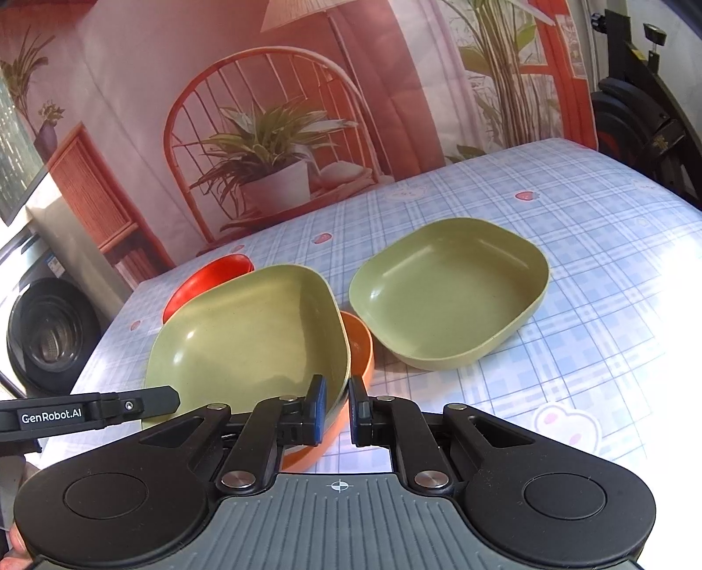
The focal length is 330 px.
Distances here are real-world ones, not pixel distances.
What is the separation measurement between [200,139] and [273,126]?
0.496 ft

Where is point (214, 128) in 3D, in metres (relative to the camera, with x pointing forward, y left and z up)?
(0.534, 0.235, 0.342)

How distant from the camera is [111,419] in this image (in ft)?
0.463

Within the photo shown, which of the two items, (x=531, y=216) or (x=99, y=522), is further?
(x=531, y=216)

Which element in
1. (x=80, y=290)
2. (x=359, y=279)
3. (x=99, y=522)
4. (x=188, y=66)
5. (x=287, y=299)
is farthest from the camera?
(x=80, y=290)

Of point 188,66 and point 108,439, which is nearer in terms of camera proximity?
point 108,439

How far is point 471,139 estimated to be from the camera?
1.813 ft

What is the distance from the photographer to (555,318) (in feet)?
0.679

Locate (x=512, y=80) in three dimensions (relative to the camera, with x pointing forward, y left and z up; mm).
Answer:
(454, -341, 436)

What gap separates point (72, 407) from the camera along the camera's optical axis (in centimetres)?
11.9

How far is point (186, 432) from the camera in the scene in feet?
0.256

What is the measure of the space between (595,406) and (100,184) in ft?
2.946

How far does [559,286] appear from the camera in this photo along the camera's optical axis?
22.4 cm

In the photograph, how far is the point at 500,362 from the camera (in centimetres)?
20.4

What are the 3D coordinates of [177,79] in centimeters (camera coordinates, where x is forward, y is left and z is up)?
(45.6, 30.2, 43.0)

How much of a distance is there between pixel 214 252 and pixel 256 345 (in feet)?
1.460

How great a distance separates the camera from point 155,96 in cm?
47.3

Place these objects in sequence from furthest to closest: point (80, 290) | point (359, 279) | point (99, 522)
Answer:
point (80, 290) → point (359, 279) → point (99, 522)

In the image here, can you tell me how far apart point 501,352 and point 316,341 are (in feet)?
0.427

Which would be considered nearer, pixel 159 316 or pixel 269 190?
pixel 159 316

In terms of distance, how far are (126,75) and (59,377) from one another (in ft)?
3.850

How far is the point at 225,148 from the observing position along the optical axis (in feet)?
1.849

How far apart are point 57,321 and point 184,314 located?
1464mm
